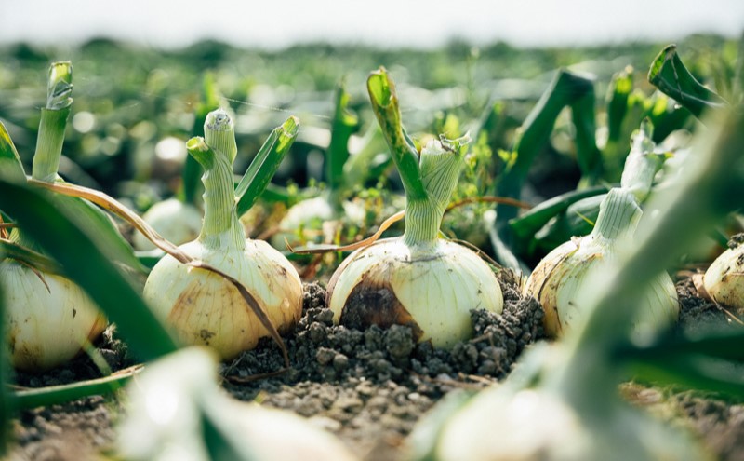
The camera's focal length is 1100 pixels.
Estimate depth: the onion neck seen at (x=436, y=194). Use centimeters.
57.1 centimeters
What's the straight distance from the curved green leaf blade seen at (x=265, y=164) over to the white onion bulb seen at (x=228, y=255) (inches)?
2.3 inches
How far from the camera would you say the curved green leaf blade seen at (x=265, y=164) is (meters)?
0.591 meters
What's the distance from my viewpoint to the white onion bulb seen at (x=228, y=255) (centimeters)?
56.5 centimeters
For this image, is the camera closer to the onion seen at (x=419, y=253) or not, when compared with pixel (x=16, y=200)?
no
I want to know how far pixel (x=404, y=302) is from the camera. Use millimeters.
545 millimeters
